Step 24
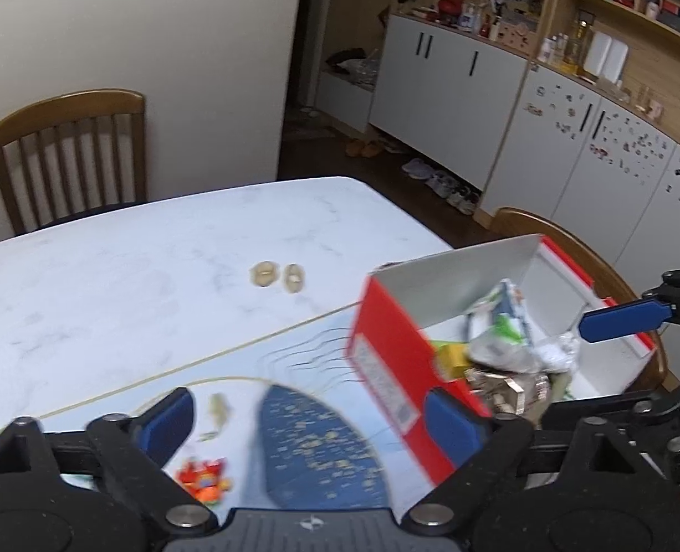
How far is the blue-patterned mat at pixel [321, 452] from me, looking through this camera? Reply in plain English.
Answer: It's 33.2 cm away.
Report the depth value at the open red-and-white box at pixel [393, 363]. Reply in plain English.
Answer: I'd estimate 34.8 cm.
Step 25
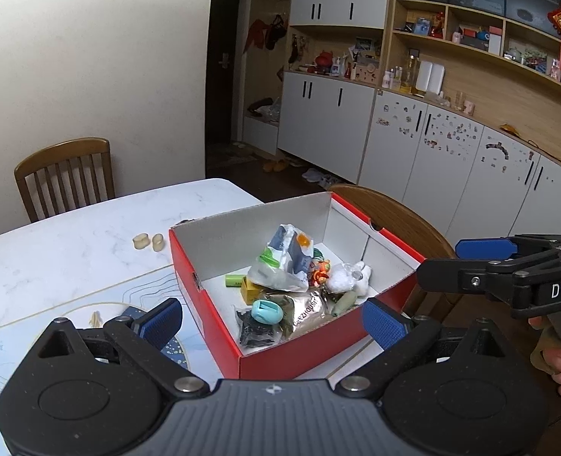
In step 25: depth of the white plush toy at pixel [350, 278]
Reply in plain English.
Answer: Somewhere near 39.7 cm.
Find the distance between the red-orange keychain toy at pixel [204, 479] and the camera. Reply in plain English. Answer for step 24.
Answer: About 27.6 cm from the camera.
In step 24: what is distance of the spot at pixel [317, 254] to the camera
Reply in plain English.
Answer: Maybe 54.2 cm.
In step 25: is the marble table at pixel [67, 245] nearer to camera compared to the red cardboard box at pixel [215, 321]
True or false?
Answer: false
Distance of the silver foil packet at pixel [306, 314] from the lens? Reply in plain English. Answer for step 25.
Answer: 33.5 cm from the camera.
